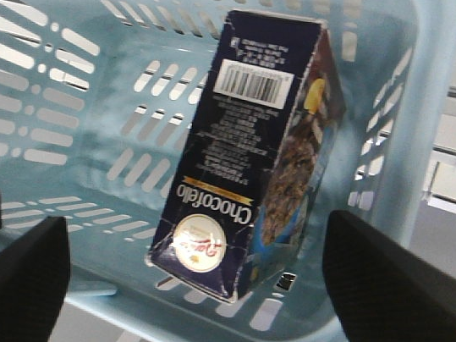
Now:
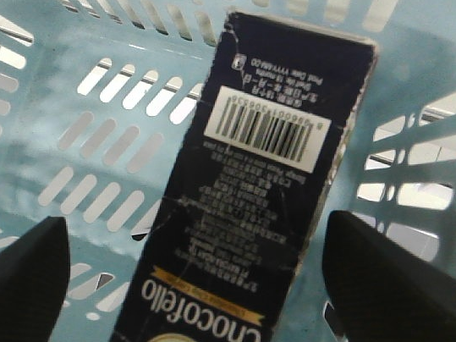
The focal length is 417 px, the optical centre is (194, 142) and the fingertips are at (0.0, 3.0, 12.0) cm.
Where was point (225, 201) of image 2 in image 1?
[227, 132]
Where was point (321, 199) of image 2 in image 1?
[288, 125]
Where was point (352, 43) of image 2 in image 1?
[307, 23]
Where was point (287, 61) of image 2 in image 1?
[265, 38]
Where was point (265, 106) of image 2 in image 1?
[252, 69]
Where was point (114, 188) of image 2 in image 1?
[165, 163]
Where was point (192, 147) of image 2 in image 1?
[206, 100]
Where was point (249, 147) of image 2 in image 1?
[243, 97]
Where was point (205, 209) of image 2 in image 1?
[214, 137]
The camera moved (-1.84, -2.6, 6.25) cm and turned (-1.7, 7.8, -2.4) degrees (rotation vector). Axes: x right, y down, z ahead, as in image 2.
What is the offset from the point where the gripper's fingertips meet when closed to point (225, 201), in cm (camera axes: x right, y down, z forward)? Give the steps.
Same point in image 1: (227, 132)
Lens distortion: small
With the camera's turn undone = (227, 132) rotated by (1.7, -7.8, 2.4) degrees = (171, 120)
Parallax in y = 120 - 201 = -81 px
Pixels from centre = 120 - 142 = -22 px
Depth = (focal length * move down - pixels from centre * move ahead) / parallax = (417 * (-2.6) - (-22) * 6.25) / (-81) = (-1084.2 - (-137.5)) / (-81) = -946.7 / (-81) = 11.7 cm
Right of the camera = (x - centre x) * depth / focal length = (225 - 194) * 11.7 / 417 = 0.9 cm
Down from the camera = (y - centre y) * depth / focal length = (201 - 142) * 11.7 / 417 = 1.7 cm
Offset = (right, down, depth) - fingertips = (0.9, 1.7, 11.7) - (0.0, 3.0, 12.0) = (0.9, -1.3, -0.3) cm
Between the fingers? maybe
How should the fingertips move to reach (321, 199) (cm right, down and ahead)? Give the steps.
Same point in image 1: (288, 125)
Lens distortion: small
With the camera's turn undone = (288, 125) rotated by (1.7, -7.8, 2.4) degrees = (231, 116)
Parallax in x = 231 - 321 = -90 px
Pixels from centre = 231 - 194 = 37 px
Depth = (focal length * move right - pixels from centre * move ahead) / parallax = (417 * (-1.84) - 37 * 6.25) / (-90) = (-767.28 - 231.25) / (-90) = -998.53 / (-90) = 11.1 cm
Right of the camera = (x - centre x) * depth / focal length = (321 - 194) * 11.1 / 417 = 3.4 cm
Down from the camera = (y - centre y) * depth / focal length = (199 - 142) * 11.1 / 417 = 1.5 cm
Offset = (right, down, depth) - fingertips = (3.4, 1.5, 11.1) - (0.0, 3.0, 12.0) = (3.4, -1.5, -0.9) cm
Between the fingers? no
